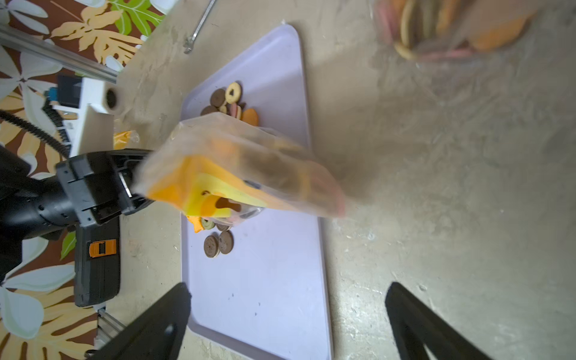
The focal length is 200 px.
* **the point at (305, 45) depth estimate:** 25 cm.
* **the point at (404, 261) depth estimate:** 17 cm.
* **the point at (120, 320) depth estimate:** 52 cm.
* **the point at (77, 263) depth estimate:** 55 cm.
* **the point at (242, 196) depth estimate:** 15 cm.
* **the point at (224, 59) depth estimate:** 34 cm.
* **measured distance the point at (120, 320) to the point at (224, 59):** 65 cm.
